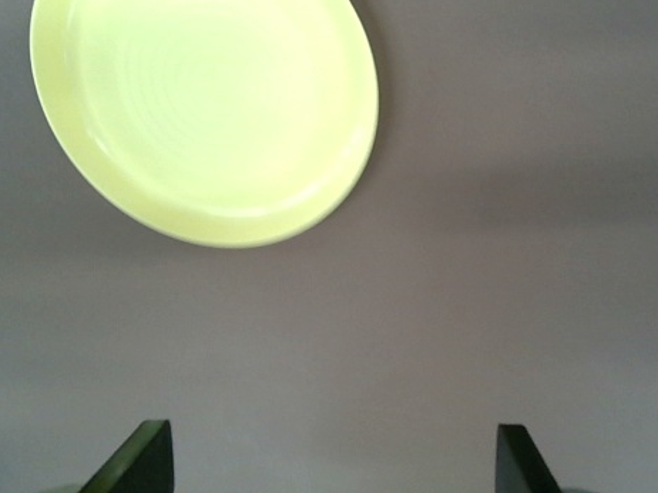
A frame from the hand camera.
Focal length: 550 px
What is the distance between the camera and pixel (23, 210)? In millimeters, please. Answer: 374 millimeters
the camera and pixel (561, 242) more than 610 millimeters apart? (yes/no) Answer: no
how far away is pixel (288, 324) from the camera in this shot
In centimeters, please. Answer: 40 centimeters
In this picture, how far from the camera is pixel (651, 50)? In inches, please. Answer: 11 inches
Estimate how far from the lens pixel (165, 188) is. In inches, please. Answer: 14 inches
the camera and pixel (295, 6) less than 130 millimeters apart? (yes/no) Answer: no
